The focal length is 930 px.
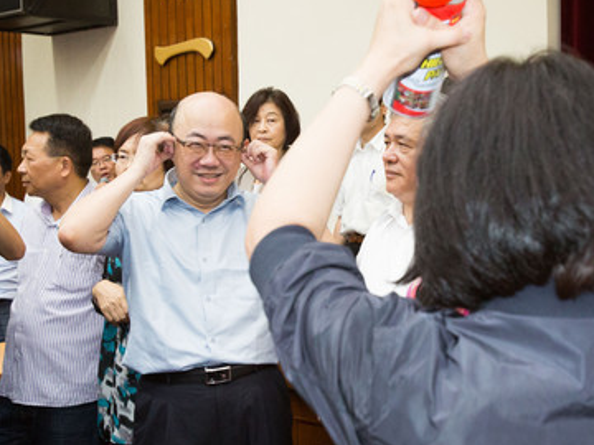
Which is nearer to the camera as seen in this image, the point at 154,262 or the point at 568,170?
the point at 568,170

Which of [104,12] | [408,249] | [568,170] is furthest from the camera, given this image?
[104,12]

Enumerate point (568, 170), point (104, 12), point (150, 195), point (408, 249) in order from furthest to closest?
point (104, 12) > point (150, 195) > point (408, 249) > point (568, 170)

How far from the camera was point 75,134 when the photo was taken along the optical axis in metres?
3.02

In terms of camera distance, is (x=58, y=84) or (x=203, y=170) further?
(x=58, y=84)

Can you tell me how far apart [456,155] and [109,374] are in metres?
1.86

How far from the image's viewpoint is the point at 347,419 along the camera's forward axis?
2.83ft

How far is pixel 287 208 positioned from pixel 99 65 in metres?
5.37

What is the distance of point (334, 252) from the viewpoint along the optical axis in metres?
0.91

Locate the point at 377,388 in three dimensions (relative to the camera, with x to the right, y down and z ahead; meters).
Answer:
(0.07, 0.15, 0.83)

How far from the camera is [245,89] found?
5.13 metres

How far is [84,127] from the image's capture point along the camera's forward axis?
304 cm

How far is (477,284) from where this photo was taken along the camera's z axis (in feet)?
2.79

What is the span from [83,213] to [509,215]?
1464 mm

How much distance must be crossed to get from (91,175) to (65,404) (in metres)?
2.71

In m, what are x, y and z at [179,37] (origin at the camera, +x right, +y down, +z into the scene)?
(-0.68, -1.08, 5.48)

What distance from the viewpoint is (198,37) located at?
5336 mm

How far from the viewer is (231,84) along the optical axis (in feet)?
17.0

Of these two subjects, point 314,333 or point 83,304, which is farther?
point 83,304

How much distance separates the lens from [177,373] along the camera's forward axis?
2.16 m

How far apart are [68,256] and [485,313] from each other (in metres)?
2.04

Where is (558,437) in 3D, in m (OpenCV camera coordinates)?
(0.24, 0.20, 0.82)

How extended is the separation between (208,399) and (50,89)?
15.6 feet
